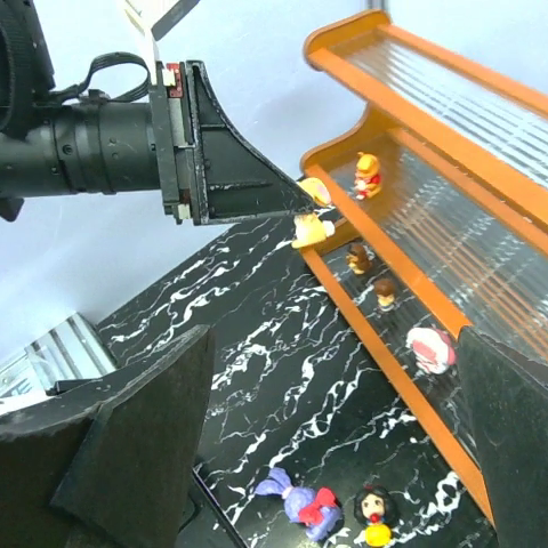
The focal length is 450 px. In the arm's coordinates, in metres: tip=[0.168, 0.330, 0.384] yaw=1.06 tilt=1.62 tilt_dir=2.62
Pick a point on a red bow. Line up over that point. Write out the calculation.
Red bow: pixel (308, 516)
Spot straight below the gripper: below the picture
Offset right in the picture ≈ -0.098 m
Offset up in the picture ≈ 0.034 m
Picture right, in the arm's axes = (cos(yaw), sin(yaw)) = (cos(1.06), sin(1.06)) = (0.489, 0.872)
Picture up, in the arm's axes = (-sin(yaw), cos(yaw)) = (-0.872, 0.489)
Move = offset right × picture right + offset up × picture up = -0.098 × (0.489, 0.872) + 0.034 × (-0.872, 0.489) = (-0.078, -0.069) m
Goal = tip + move = (0.168, 0.330) + (-0.078, -0.069) = (0.090, 0.261) m
Length of the move = √((-0.078)² + (-0.069)²) = 0.104 m
Lined up to begin with (within 0.02 m)? 0.104 ≥ 0.02, so no
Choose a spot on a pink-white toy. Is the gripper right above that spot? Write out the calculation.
Pink-white toy: pixel (430, 345)
Spot straight below the gripper: below the picture
Offset right in the picture ≈ 0.039 m
Offset up in the picture ≈ 0.184 m
Picture right, in the arm's axes = (cos(yaw), sin(yaw)) = (cos(1.06), sin(1.06)) = (0.489, 0.872)
Picture up, in the arm's axes = (-sin(yaw), cos(yaw)) = (-0.872, 0.489)
Move = offset right × picture right + offset up × picture up = 0.039 × (0.489, 0.872) + 0.184 × (-0.872, 0.489) = (-0.141, 0.124) m
Goal = tip + move = (0.168, 0.330) + (-0.141, 0.124) = (0.027, 0.454) m
Length of the move = √((-0.141)² + 0.124²) = 0.188 m
Lined up (within 0.02 m)? 0.188 ≥ 0.02, so no
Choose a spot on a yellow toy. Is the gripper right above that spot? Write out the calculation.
Yellow toy: pixel (367, 183)
Spot straight below the gripper: below the picture
Offset right in the picture ≈ -0.004 m
Offset up in the picture ≈ 0.336 m
Picture right, in the arm's axes = (cos(yaw), sin(yaw)) = (cos(1.06), sin(1.06)) = (0.489, 0.872)
Picture up, in the arm's axes = (-sin(yaw), cos(yaw)) = (-0.872, 0.489)
Move = offset right × picture right + offset up × picture up = -0.004 × (0.489, 0.872) + 0.336 × (-0.872, 0.489) = (-0.295, 0.161) m
Goal = tip + move = (0.168, 0.330) + (-0.295, 0.161) = (-0.127, 0.491) m
Length of the move = √((-0.295)² + 0.161²) = 0.336 m
Lined up (within 0.02 m)? 0.336 ≥ 0.02, so no
